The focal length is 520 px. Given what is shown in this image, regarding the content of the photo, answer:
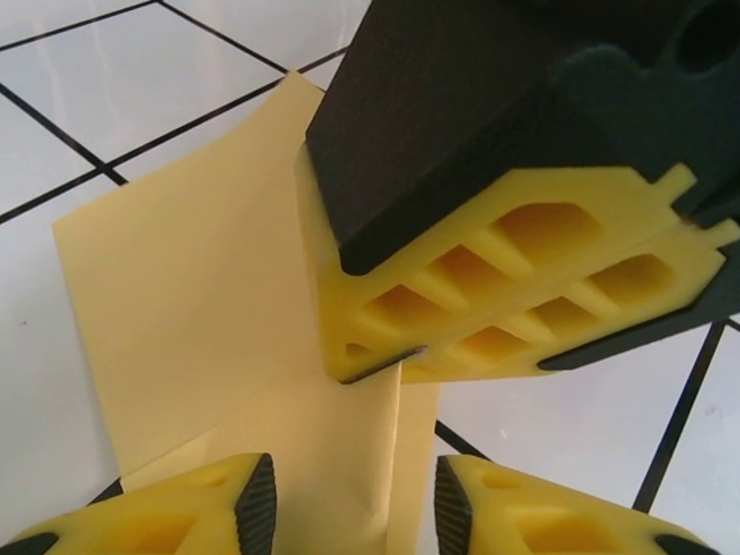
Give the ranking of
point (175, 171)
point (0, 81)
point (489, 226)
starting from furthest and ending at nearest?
point (0, 81) > point (175, 171) > point (489, 226)

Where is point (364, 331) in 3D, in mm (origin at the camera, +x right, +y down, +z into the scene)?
(-1, 8, 80)

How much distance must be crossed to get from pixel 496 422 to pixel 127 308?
0.357 ft

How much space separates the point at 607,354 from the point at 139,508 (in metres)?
0.075

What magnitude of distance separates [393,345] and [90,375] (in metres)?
0.095

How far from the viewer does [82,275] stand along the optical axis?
15.4 centimetres

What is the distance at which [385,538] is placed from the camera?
0.379 feet

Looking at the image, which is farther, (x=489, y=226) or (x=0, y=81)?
(x=0, y=81)

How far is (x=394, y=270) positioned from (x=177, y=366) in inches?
3.59

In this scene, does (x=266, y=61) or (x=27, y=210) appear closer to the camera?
(x=27, y=210)

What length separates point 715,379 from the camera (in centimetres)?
16.4

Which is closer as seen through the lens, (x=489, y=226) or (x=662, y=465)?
(x=489, y=226)

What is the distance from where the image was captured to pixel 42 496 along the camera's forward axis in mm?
115

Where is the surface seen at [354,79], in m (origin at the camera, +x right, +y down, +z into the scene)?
(-0.002, -0.030, 0.080)

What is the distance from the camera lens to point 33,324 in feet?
0.468

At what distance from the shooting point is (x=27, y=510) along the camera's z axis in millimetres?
113

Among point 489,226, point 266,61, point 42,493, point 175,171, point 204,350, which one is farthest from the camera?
point 266,61

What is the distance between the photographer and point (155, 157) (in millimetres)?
195

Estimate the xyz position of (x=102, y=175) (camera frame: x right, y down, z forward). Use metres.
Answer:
(-0.097, -0.037, 0.185)

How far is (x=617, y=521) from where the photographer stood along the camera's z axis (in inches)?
2.64

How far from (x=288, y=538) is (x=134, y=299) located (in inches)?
3.17

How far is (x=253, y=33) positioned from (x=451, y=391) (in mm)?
213

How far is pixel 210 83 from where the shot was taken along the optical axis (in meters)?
0.232
